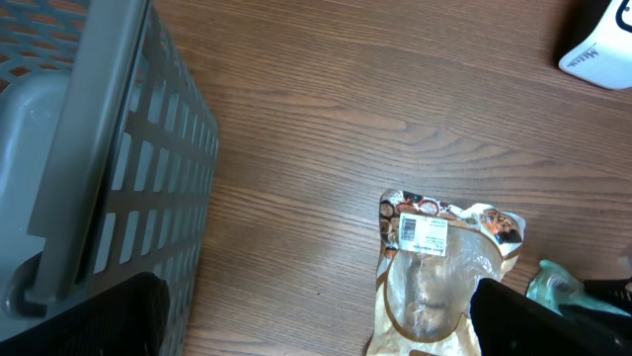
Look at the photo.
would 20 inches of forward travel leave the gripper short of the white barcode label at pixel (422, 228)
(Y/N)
N.
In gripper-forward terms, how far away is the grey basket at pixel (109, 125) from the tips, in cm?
About 3.1 centimeters.
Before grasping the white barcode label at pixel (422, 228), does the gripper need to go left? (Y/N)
N.
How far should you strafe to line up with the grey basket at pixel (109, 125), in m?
0.068 meters to the left.
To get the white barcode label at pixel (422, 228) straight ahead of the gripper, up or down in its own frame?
Down.
